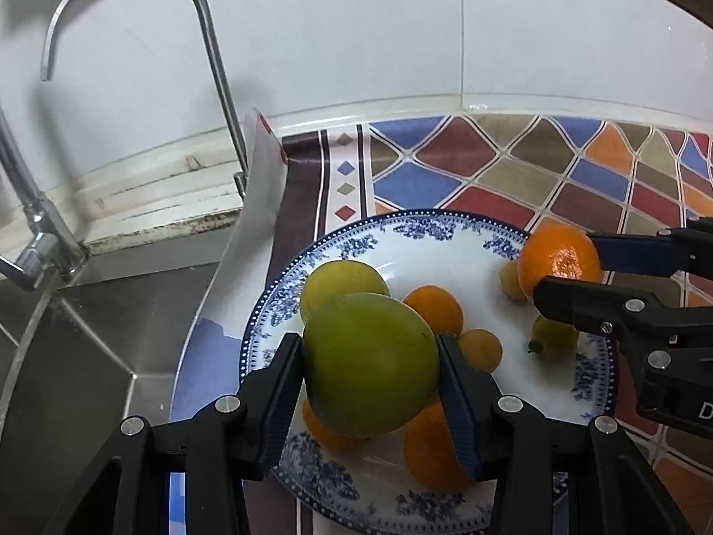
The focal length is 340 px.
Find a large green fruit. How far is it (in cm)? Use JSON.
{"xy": [369, 364], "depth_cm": 9.4}
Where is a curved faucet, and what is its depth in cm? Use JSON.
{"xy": [208, 41], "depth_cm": 18.3}
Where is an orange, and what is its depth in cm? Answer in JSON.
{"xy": [559, 261], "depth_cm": 12.7}
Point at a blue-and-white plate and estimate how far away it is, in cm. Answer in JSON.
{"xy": [415, 234], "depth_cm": 24.4}
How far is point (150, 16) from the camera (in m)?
0.217
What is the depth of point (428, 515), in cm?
11.1
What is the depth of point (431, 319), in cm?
16.6
